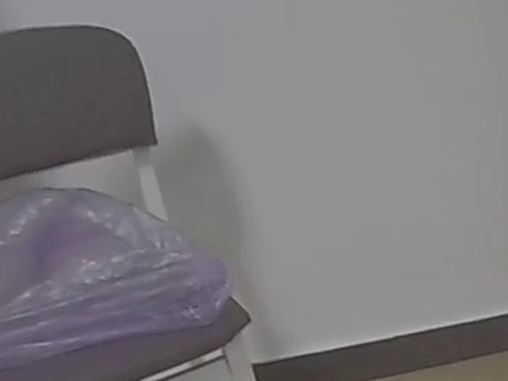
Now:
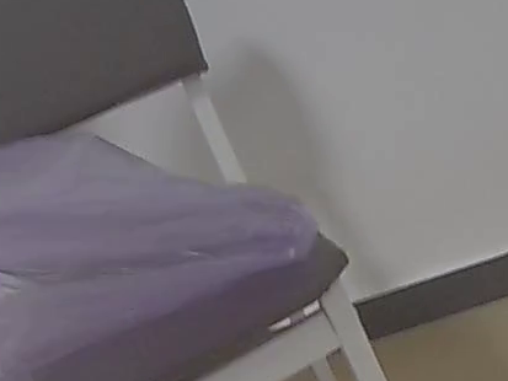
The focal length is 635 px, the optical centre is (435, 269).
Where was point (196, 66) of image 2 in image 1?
[147, 139]
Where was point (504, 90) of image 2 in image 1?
[404, 197]
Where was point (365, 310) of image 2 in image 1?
[261, 370]
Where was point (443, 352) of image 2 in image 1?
out of view
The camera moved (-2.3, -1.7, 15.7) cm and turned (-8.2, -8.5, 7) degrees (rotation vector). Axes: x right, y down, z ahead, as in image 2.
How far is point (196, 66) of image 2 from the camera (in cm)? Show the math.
In image 1: (147, 139)
Lens distortion: too large to triangulate
Estimated depth: about 77.5 cm
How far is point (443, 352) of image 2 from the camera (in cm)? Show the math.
In image 1: out of view, so can't triangulate
Estimated depth: about 111.7 cm
